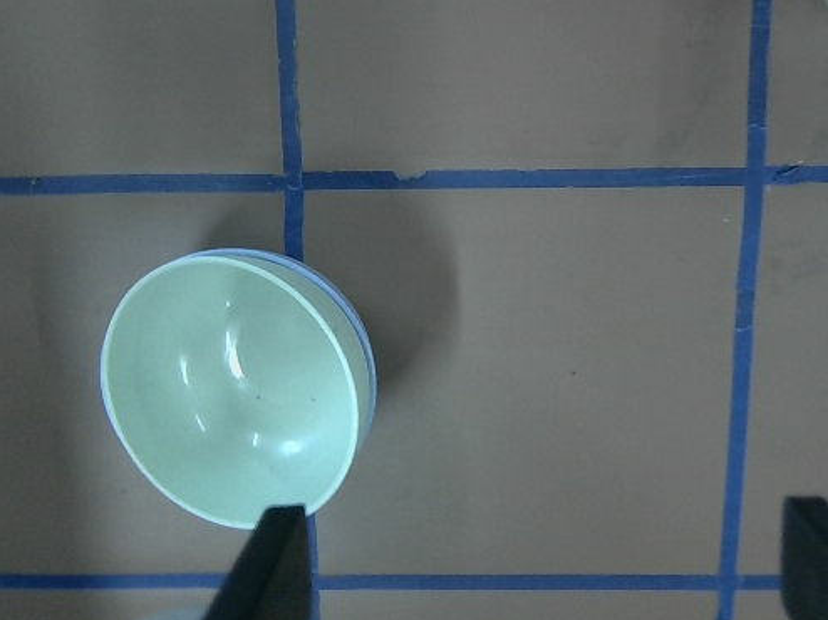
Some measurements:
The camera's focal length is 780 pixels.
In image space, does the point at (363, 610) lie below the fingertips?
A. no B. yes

B.

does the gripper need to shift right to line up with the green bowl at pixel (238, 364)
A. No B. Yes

A.

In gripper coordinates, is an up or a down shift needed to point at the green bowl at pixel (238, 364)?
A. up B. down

B.

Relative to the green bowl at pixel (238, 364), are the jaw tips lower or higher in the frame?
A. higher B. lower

B.

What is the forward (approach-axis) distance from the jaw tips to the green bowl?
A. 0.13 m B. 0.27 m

B.

